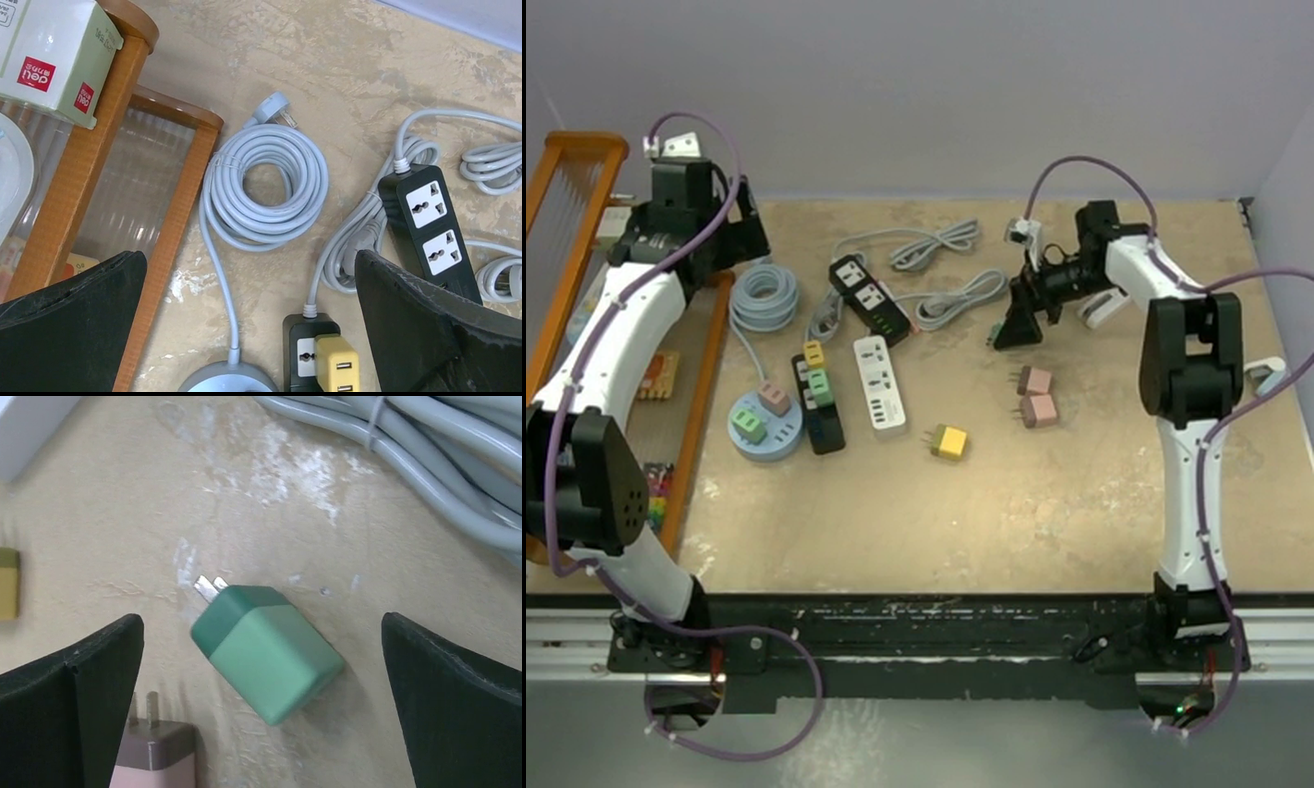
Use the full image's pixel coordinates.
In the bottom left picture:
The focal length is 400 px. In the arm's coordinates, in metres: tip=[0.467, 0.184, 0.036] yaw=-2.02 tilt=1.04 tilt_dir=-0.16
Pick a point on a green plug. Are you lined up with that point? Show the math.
Green plug: at (267, 652)
Spot straight below the gripper: (262, 620)
Offset right in the image ≈ 0.010 m
Offset up in the image ≈ -0.010 m
Image right, in the arm's axes = (cos(yaw), sin(yaw)) = (cos(-2.02), sin(-2.02)) = (-0.434, -0.901)
Image up, in the arm's axes = (-sin(yaw), cos(yaw)) = (0.901, -0.434)
Move = offset right * image right + offset up * image up = 0.010 * (-0.434, -0.901) + (-0.010) * (0.901, -0.434) = (-0.013, -0.005) m
Goal = tip + move = (0.467, 0.184) + (-0.013, -0.005) = (0.454, 0.179) m
Distance to move = sqrt((-0.013)^2 + (-0.005)^2) = 0.014 m
Lined up (within 0.02 m)? 0.014 < 0.02, so yes
